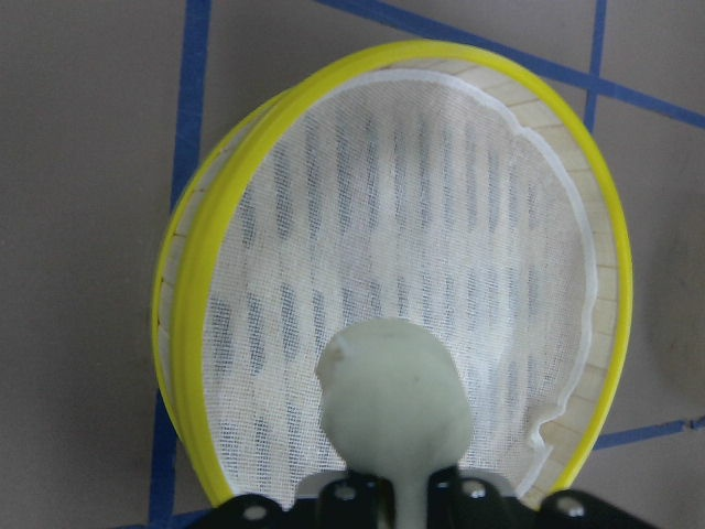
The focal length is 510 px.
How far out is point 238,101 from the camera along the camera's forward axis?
0.217 metres

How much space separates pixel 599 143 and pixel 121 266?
293 mm

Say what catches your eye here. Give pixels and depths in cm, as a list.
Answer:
- cream-white bun (391, 401): 13.6 cm

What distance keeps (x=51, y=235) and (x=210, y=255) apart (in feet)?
0.261

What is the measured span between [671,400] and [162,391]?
0.383 m

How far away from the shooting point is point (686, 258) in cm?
39.2

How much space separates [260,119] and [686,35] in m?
0.360

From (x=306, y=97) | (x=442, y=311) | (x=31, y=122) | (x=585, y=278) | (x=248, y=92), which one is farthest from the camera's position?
(x=585, y=278)

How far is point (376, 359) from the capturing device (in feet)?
0.489

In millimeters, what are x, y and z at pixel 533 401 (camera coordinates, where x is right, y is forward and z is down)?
(95, 273, 74)

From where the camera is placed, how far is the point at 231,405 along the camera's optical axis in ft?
0.633

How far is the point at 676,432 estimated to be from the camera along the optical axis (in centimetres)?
40.6

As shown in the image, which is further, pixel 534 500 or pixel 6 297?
pixel 534 500

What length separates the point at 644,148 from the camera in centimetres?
35.5

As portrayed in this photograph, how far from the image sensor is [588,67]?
1.050 feet

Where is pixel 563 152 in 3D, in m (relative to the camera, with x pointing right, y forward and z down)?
(0.100, 0.247, -0.054)

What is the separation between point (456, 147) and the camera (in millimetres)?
233

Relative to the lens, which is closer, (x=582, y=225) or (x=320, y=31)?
(x=320, y=31)
